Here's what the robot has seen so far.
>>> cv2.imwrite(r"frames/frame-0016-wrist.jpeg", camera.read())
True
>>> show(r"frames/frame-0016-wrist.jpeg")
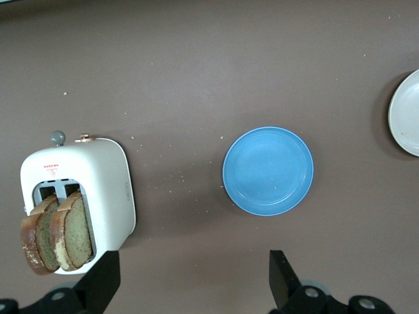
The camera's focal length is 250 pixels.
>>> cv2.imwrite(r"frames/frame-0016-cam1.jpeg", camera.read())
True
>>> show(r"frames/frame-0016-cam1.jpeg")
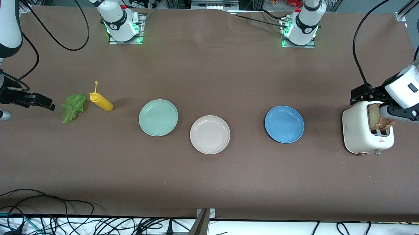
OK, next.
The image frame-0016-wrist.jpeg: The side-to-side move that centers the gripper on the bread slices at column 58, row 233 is 20.4 cm left.
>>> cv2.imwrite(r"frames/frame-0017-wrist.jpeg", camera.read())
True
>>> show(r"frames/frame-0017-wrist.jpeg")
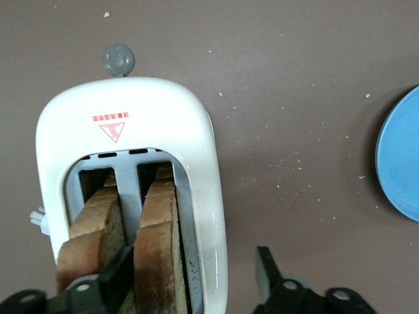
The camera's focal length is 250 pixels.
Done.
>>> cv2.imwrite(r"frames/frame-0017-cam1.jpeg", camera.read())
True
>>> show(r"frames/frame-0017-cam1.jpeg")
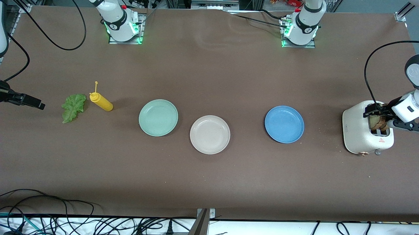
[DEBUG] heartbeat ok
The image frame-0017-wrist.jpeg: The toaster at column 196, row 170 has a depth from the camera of 17.8 cm.
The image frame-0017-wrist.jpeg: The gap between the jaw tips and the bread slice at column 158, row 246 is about 4.7 cm.
